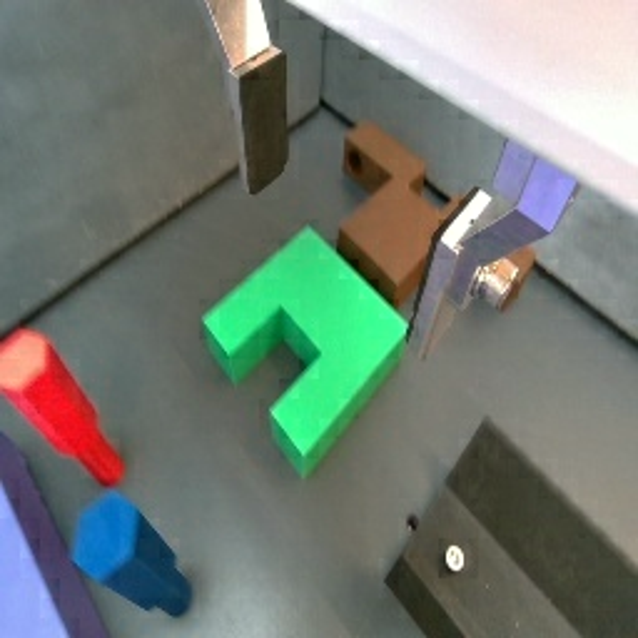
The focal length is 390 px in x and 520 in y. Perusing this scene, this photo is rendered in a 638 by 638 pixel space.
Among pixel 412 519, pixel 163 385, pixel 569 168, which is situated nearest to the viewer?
pixel 569 168

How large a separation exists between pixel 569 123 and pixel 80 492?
27.4 centimetres

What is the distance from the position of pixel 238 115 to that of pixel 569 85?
4.88 inches

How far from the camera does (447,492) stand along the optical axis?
238mm

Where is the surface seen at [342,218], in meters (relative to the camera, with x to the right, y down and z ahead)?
(0.028, -0.070, 0.354)

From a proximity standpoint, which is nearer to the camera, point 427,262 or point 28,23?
point 427,262

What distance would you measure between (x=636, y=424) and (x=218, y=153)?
0.37m

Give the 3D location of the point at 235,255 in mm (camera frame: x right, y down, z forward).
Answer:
(-64, -42, 330)

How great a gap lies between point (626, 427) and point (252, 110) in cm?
29.3

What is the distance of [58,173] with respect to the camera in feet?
0.96

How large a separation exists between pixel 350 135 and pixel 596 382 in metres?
0.25

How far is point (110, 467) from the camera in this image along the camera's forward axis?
23.0 cm

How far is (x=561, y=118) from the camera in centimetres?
6.1

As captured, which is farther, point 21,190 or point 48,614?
point 21,190

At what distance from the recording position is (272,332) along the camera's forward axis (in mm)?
279

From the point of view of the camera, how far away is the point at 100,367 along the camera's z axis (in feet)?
0.91

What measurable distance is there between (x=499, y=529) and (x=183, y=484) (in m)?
0.19

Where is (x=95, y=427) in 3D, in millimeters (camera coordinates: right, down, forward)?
(-115, 42, 206)

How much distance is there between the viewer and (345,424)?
0.26m

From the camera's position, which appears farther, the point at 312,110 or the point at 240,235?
the point at 312,110

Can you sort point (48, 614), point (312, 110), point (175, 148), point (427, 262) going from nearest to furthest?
point (427, 262)
point (48, 614)
point (175, 148)
point (312, 110)

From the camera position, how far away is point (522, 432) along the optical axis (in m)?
0.27

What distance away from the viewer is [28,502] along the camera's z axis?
20.7 cm
